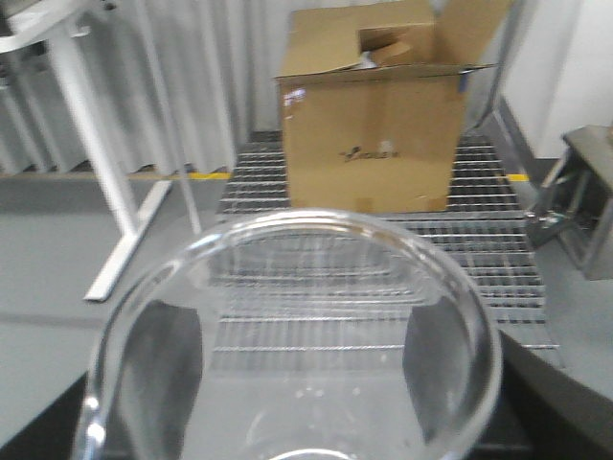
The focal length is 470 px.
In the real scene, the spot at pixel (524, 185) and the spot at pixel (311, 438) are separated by 6.6 feet, point to point.
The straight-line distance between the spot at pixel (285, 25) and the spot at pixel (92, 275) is 3.8 feet.
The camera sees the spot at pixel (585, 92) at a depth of 5.5 feet.
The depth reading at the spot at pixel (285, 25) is 5.8 feet.
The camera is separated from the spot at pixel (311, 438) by 0.4 feet.
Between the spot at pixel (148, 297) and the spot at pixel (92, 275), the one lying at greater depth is the spot at pixel (92, 275).
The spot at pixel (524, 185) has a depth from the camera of 6.2 feet.
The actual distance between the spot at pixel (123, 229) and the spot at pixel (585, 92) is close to 5.7 feet.
